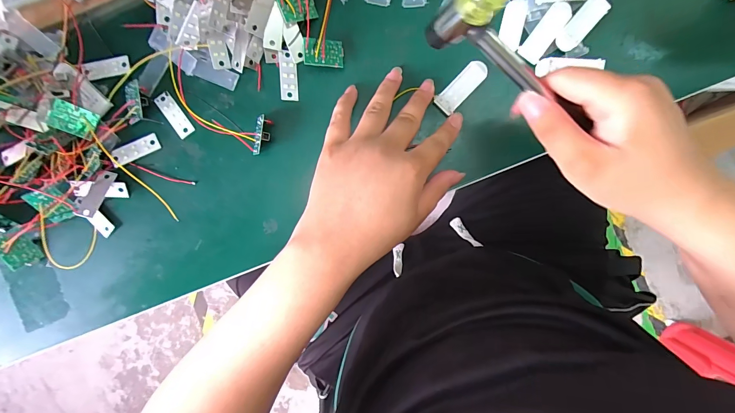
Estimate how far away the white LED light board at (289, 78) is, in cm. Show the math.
Edge pixels: (286, 50), (289, 101)
Actual size ≈ 4.8 cm
Size in the image = √((289 − 286)² + (101 − 50)²) = 51 px
Focal length ≈ 340 px
Depth = focal length × actual size / size in the image = 340 × 4.8 / 51 = 32.0 cm
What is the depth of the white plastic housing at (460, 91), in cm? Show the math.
Edge pixels: (485, 64), (440, 109)
Actual size ≈ 5.9 cm
Size in the image = √((485 − 440)² + (109 − 64)²) = 64 px
Depth = focal length × actual size / size in the image = 340 × 5.9 / 64 = 31.3 cm
